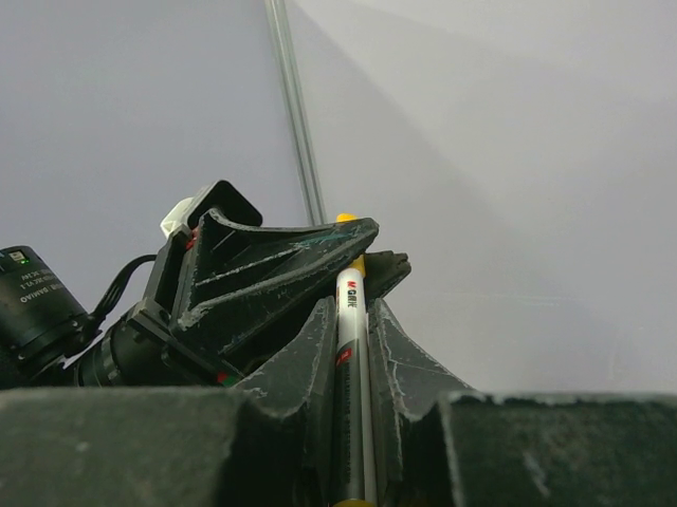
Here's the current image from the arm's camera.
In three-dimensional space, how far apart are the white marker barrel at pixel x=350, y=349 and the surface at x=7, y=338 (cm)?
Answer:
18.5 cm
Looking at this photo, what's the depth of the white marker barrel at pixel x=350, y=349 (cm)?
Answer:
12.4 cm
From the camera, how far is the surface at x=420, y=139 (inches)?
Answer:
31.8 in
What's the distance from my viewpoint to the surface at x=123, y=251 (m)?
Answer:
0.740 m
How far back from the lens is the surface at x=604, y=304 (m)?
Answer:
0.662 m
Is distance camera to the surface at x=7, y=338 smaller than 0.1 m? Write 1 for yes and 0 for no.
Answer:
0
